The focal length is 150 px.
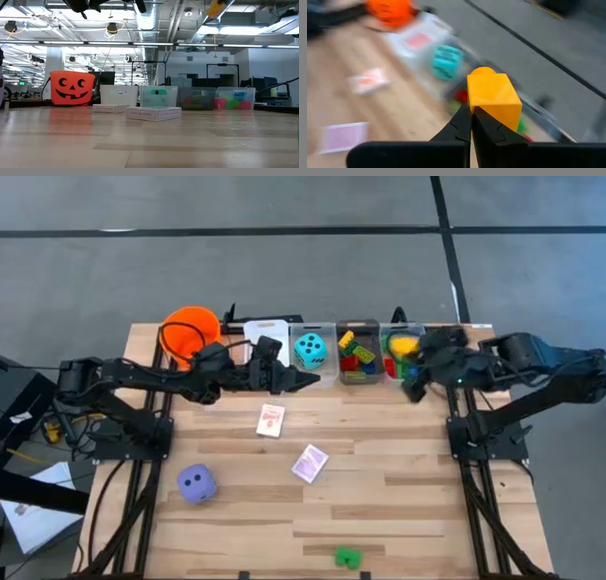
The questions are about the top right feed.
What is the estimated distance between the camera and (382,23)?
0.607 metres

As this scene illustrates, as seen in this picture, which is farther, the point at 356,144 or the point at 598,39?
the point at 598,39

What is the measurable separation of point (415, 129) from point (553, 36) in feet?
7.655

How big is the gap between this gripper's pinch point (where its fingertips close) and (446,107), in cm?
36.6

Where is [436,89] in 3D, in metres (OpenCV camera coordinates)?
(-0.064, 0.015, 0.495)

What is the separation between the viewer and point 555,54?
6.261ft

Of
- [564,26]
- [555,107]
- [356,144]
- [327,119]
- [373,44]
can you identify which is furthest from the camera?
[564,26]

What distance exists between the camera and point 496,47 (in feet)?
6.124

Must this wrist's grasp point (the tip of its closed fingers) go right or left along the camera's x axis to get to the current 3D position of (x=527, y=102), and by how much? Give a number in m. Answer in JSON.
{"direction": "right", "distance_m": 0.194}

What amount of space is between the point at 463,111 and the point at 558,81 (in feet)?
6.439

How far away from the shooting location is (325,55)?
0.520m

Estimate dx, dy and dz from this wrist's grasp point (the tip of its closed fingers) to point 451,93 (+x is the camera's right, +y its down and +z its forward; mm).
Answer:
(-25, 9, 340)

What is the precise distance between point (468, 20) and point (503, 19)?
0.516m

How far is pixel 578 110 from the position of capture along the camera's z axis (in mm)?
1519

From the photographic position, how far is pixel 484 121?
77 millimetres

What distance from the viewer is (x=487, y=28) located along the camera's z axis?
202.7cm

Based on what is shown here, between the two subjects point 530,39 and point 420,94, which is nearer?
point 420,94

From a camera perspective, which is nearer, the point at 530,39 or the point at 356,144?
the point at 356,144

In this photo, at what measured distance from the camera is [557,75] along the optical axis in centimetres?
173.4

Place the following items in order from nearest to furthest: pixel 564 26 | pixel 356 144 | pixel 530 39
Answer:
pixel 356 144 < pixel 530 39 < pixel 564 26

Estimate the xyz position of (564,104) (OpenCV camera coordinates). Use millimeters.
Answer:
(1105, 205, 1538)

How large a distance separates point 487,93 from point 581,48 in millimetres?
2553

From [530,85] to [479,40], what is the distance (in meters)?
0.814

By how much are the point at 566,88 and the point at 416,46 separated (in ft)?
5.740

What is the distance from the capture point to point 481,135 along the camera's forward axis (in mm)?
76

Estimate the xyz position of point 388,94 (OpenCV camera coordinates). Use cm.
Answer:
(-21.0, 3.0, 47.1)

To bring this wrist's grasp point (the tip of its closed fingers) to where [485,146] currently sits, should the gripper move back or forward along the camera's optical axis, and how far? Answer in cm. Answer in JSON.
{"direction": "back", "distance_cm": 4.0}
